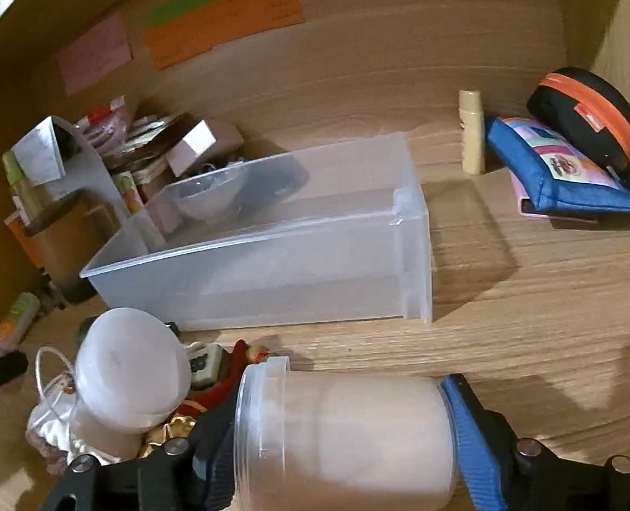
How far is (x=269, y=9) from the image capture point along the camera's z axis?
1.072 ft

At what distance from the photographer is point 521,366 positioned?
15.4 centimetres

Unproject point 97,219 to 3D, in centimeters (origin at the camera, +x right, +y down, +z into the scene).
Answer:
(-26.1, -4.9, 34.8)

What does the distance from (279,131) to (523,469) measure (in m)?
0.427

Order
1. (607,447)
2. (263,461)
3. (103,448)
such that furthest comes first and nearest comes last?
(103,448) → (607,447) → (263,461)

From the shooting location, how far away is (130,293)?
23.7cm

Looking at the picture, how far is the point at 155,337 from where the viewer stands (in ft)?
0.549

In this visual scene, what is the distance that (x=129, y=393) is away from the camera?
140mm

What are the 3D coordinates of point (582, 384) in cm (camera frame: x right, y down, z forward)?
(14.2, 6.6, 13.1)

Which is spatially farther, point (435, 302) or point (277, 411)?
point (435, 302)

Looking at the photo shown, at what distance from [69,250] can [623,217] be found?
58.9 cm

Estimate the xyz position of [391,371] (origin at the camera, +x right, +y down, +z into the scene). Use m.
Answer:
(0.042, 0.064, 0.178)

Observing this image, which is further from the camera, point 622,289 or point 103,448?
point 622,289

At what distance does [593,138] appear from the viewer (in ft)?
0.670

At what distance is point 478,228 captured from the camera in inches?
10.75

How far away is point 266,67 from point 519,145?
29.9cm

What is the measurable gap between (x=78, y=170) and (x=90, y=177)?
2.2cm

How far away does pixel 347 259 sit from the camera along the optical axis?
0.186 meters

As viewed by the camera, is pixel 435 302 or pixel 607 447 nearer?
pixel 607 447

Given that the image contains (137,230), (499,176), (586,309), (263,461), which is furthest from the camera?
(499,176)

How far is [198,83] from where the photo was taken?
38.9cm

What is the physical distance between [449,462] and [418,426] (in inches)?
0.61

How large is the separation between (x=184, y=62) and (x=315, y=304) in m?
0.372
